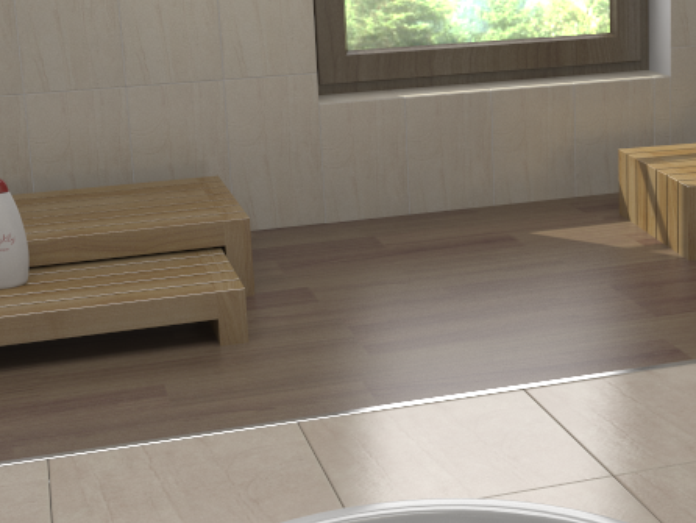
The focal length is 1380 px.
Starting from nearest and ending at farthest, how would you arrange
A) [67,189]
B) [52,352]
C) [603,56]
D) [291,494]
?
[291,494]
[52,352]
[67,189]
[603,56]

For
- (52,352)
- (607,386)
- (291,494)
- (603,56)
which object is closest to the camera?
(291,494)

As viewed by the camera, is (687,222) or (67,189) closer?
(687,222)

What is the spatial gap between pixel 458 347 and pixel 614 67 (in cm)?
196

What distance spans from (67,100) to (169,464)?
1887mm

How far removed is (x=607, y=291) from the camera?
3.70m

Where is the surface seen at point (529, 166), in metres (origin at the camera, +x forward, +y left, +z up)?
(4.74, -0.63, 0.33)

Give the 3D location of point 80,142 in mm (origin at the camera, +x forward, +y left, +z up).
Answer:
(4384, 826, 371)

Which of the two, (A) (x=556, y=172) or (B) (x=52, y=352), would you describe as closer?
(B) (x=52, y=352)

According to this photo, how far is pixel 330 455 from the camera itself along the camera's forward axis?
2753mm

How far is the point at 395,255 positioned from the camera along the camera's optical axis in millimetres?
4181

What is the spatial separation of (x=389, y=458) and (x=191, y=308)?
870 mm

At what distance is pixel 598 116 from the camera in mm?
4753

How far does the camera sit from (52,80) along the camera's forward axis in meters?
4.32

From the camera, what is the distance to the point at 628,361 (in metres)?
3.16

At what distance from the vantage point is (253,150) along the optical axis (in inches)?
178

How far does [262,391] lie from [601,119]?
210 cm

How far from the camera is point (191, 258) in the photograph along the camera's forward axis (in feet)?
12.2

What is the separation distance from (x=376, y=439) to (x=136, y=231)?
1.20 metres

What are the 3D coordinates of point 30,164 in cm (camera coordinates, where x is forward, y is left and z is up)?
(437, 97, 30)

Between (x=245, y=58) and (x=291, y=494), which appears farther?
(x=245, y=58)

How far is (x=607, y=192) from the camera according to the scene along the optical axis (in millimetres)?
4834

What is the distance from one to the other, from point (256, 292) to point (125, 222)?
1.32ft
